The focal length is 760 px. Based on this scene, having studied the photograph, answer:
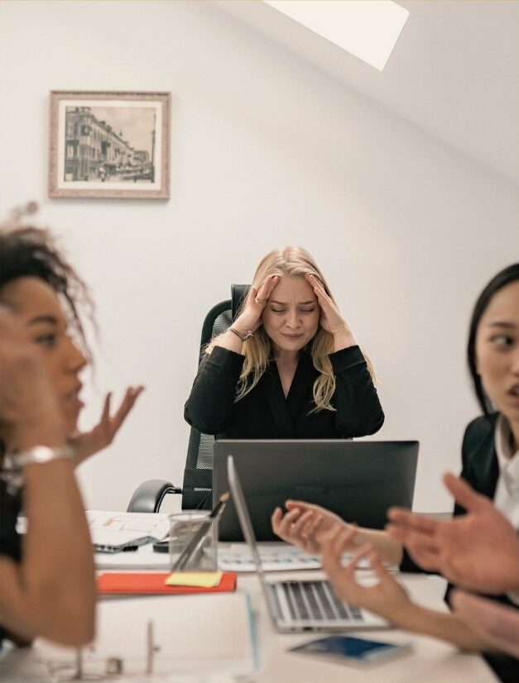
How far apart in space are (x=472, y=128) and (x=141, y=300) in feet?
4.62

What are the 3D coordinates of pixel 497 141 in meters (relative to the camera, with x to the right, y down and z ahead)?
(0.84, -0.71, 2.70)

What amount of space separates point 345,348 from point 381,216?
3.57 ft

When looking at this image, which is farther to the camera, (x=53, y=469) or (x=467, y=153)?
(x=467, y=153)

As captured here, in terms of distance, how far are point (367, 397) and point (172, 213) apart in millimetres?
1325

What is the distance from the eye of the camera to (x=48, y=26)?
305 centimetres

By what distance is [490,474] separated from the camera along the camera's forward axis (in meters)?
1.20

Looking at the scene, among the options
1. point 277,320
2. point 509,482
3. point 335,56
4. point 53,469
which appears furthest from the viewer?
point 335,56

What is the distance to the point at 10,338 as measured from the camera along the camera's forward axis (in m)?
0.78

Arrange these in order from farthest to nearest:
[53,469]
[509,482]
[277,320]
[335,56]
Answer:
1. [335,56]
2. [277,320]
3. [509,482]
4. [53,469]

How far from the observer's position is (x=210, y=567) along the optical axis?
134 cm

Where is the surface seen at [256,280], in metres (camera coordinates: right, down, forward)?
(-0.01, -0.18, 2.23)

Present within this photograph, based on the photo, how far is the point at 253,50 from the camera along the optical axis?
3.03 metres

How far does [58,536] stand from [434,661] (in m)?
0.52

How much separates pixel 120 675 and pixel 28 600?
23 centimetres

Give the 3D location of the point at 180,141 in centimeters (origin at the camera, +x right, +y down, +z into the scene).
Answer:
(-31, -80, 304)

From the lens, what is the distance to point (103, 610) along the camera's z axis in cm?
109

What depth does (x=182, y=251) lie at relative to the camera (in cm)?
304

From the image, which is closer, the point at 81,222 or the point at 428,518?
the point at 428,518

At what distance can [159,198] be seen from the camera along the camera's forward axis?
3.02 metres

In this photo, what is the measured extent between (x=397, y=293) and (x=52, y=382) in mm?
2286

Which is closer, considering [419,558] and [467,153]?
[419,558]

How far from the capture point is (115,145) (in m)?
3.04
